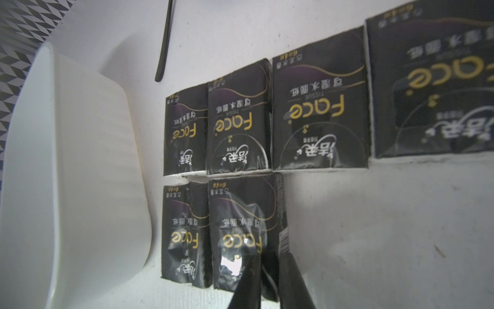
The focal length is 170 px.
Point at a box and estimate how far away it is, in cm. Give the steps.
Location: (319, 74)
Edges: (317, 41), (321, 168)
Size in the image = sqrt((321 - 317)^2 + (168 - 41)^2) = 127 px
Physical size: about 5.9 cm
Depth = focal length * physical size / size in the image = 170 * 5.9 / 127 = 7.9 cm
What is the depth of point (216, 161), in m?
0.106
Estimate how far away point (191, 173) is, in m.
0.118
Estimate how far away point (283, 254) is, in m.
0.087
